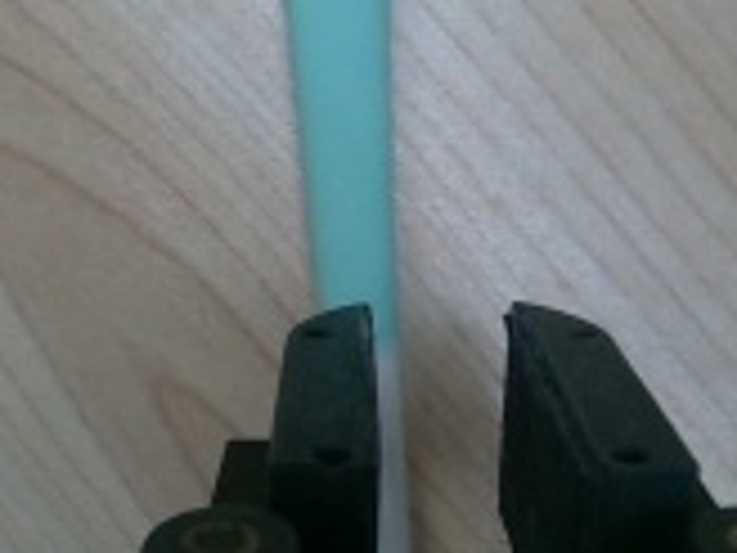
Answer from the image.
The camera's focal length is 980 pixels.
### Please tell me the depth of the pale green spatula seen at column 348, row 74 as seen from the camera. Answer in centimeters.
12.4 centimeters

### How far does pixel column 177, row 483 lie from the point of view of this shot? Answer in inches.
4.9 inches

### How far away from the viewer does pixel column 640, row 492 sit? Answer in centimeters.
7.2 centimeters

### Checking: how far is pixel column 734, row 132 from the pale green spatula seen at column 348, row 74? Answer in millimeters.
51 millimeters

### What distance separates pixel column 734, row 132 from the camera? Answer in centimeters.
12.9 centimeters

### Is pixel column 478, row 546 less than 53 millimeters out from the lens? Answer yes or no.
No

